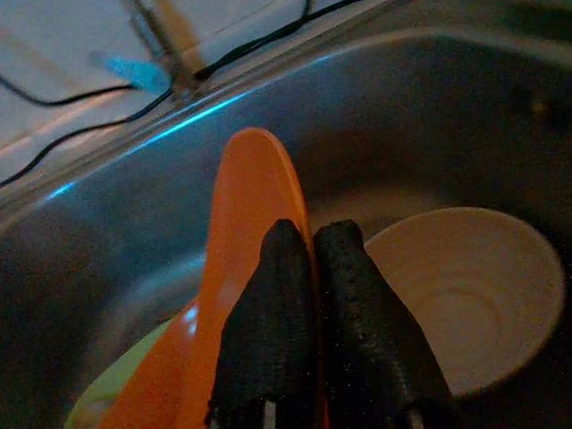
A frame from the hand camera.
camera-to-cream-coloured round bowl at (474, 286) distance: 24.8 cm
extra depth of the point at (79, 96) over the point at (211, 121): 5.5 cm
distance camera to the point at (124, 123): 39.4 cm
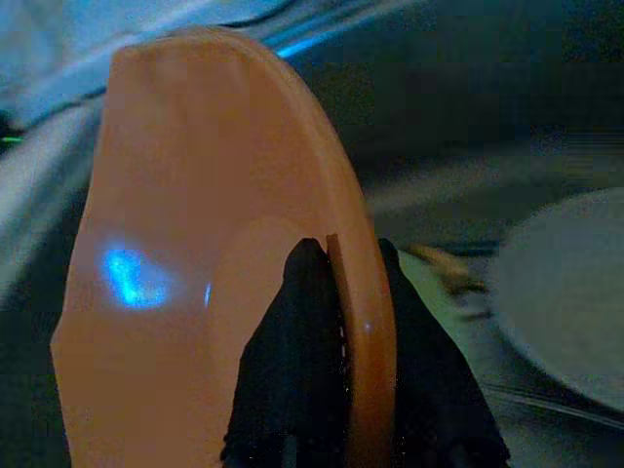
camera-to-point at (400, 332) distance: 6.4 cm
extra depth of the white dish at (565, 292) over the orange plate at (185, 292): 5.9 cm
distance camera to the point at (99, 393): 18.1 cm
